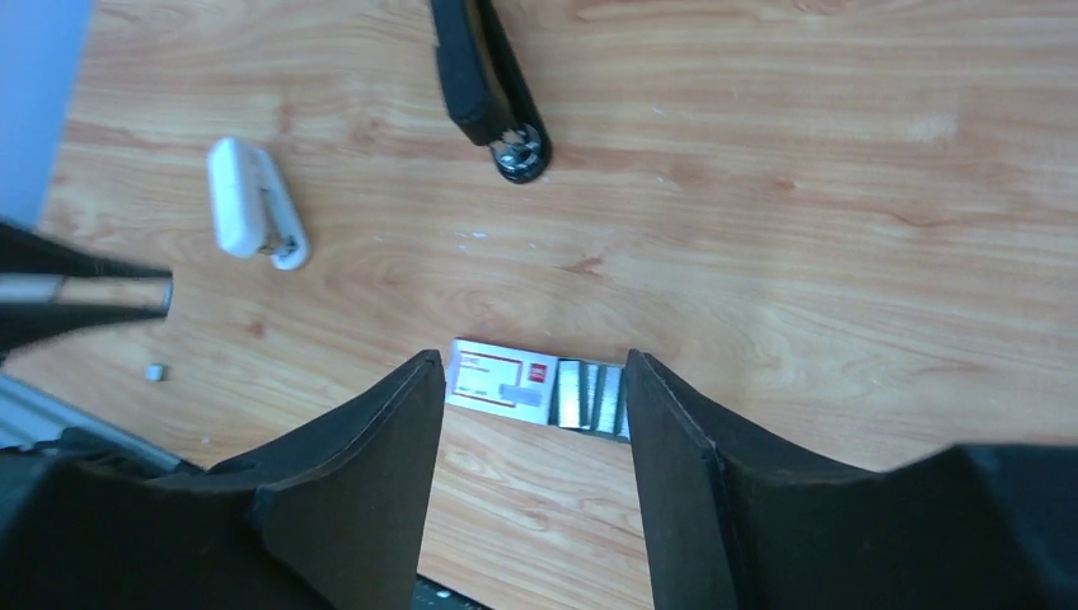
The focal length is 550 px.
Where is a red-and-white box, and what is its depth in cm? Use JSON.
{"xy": [500, 378], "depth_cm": 31.3}
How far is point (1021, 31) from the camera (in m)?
0.243
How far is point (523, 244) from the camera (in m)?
0.331
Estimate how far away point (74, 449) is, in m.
0.460
